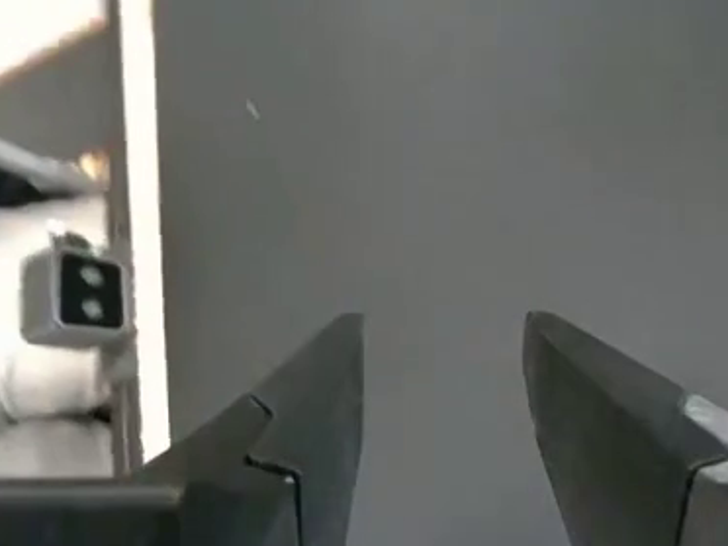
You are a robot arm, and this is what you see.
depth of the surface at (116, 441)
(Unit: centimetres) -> It's 35.0 centimetres away.
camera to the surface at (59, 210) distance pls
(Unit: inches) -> 16.4 inches or so.
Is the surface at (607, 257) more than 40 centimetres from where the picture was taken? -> no
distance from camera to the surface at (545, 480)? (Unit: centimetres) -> The depth is 25.1 centimetres.
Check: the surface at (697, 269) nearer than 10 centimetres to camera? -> no
